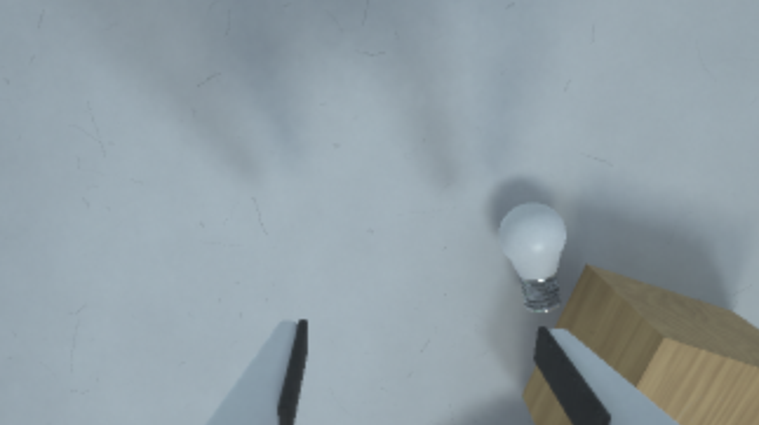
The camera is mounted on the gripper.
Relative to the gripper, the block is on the right.
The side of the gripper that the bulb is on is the right.
